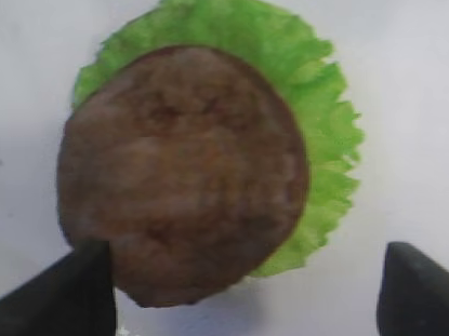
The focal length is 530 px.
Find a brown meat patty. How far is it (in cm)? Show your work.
Pixel: (184, 164)
Opposite edges: (103, 87), (258, 265)
Apparent size = √((258 - 103)² + (265 - 87)²) = 236 px
Real size ≈ 8.3 cm
Distance from the camera = focal length × real size / apparent size = 530 × 8.3 / 236 = 18.6 cm
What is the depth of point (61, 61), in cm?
22.1
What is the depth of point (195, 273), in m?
0.188
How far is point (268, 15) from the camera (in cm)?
19.6
